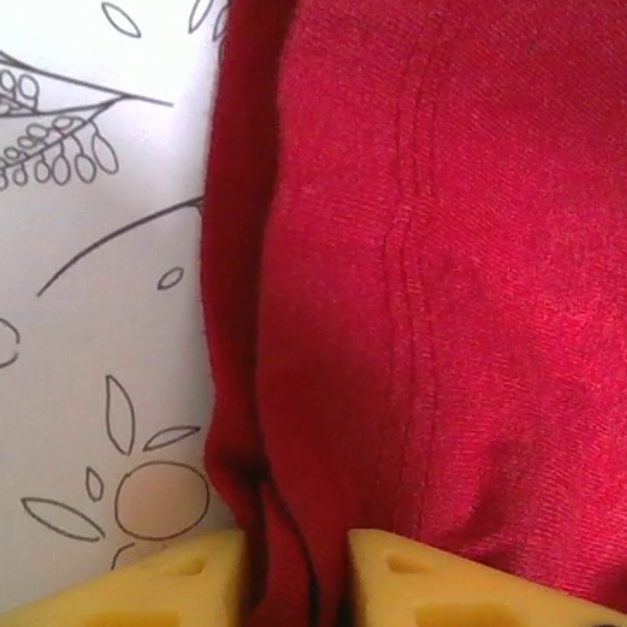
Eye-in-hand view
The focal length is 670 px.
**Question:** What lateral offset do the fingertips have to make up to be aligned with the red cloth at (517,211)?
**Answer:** Estimate: 34 millimetres to the right.

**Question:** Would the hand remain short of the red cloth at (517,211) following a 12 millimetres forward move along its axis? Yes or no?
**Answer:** Yes.

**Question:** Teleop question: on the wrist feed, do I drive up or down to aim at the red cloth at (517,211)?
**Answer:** Up.

